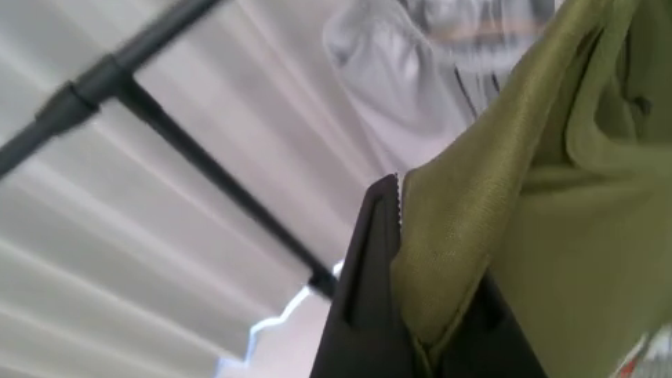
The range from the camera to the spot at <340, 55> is 0.62 meters.
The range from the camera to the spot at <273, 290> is 1.59 meters.
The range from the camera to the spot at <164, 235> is 1.31 meters.
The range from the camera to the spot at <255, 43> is 1.12 meters.
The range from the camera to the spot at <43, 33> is 0.95 meters.
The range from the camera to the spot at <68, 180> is 1.12 meters.
